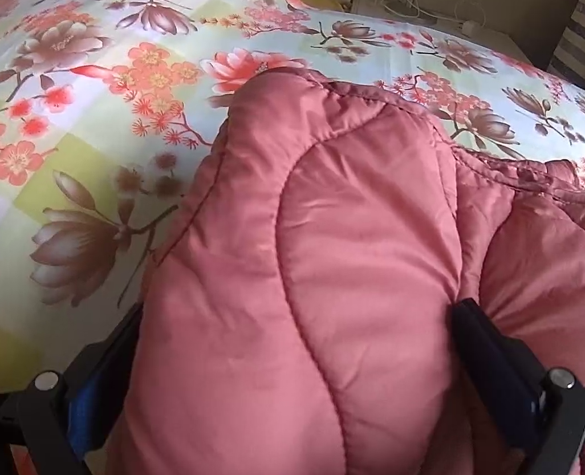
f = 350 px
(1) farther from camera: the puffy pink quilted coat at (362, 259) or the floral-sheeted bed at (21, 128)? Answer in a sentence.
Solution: From the camera's viewpoint, the farther of the puffy pink quilted coat at (362, 259) and the floral-sheeted bed at (21, 128) is the floral-sheeted bed.
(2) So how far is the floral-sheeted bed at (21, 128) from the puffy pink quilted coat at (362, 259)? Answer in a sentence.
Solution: Taking depth into account, the floral-sheeted bed at (21, 128) and the puffy pink quilted coat at (362, 259) are 215 mm apart.
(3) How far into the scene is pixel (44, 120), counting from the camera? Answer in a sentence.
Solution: In camera coordinates, pixel (44, 120) has a depth of 176 mm.
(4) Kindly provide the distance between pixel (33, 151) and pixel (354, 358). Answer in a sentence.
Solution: The real-world distance between pixel (33, 151) and pixel (354, 358) is approximately 205 mm.
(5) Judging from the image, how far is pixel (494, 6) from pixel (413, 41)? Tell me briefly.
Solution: Straight-line distance, pixel (494, 6) to pixel (413, 41): 880 mm.
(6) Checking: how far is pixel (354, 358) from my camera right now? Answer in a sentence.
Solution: Pixel (354, 358) has a depth from the camera of 91 mm.
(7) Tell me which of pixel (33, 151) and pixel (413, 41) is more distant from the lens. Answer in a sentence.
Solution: In terms of distance to the camera, between pixel (33, 151) and pixel (413, 41) the larger belongs to pixel (413, 41).
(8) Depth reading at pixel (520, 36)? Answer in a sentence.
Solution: Along the camera's viewing axis, pixel (520, 36) is 873 mm out.
